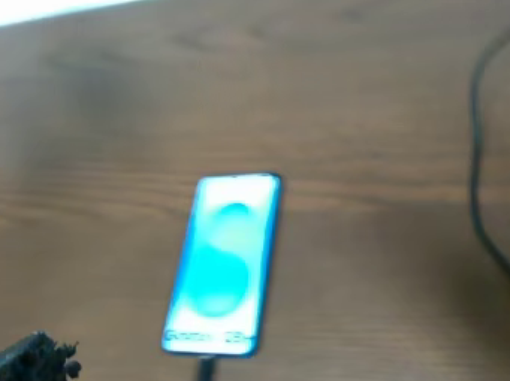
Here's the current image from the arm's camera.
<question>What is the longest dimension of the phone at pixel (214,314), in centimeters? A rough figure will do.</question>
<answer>16 cm</answer>
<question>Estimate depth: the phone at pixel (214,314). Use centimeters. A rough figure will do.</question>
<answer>37 cm</answer>
